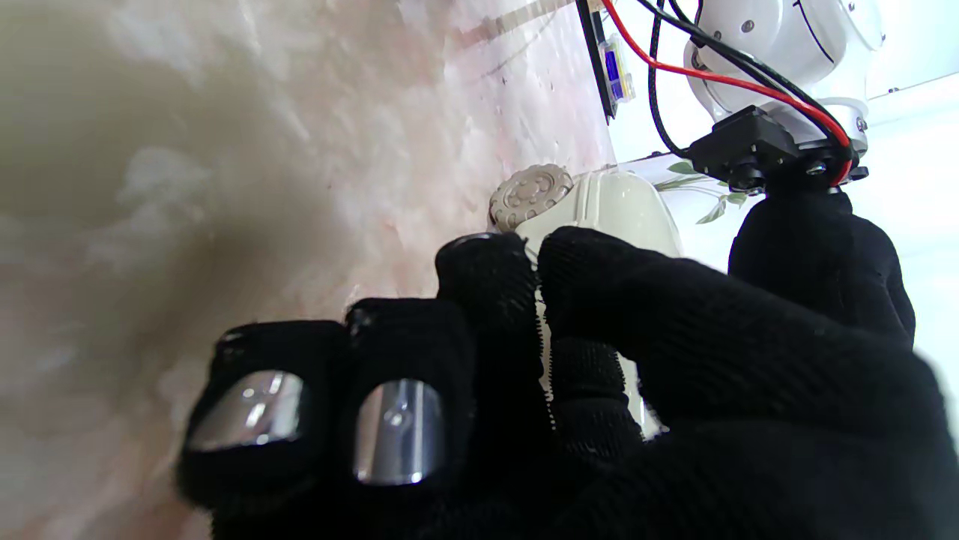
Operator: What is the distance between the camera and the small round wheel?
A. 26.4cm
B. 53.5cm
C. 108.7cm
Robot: A
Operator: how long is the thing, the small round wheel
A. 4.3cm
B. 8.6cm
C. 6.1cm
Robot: C
